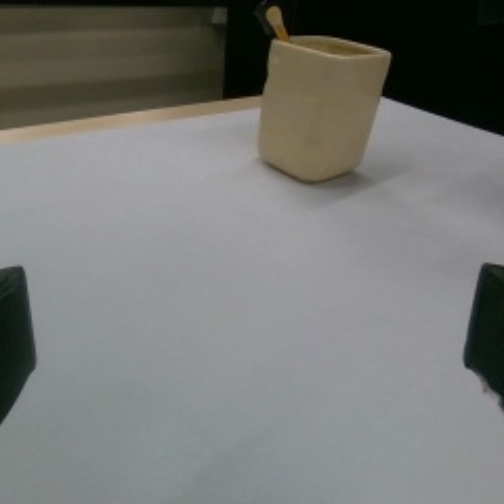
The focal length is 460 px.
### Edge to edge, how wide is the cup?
I'd put it at 9.8 cm.

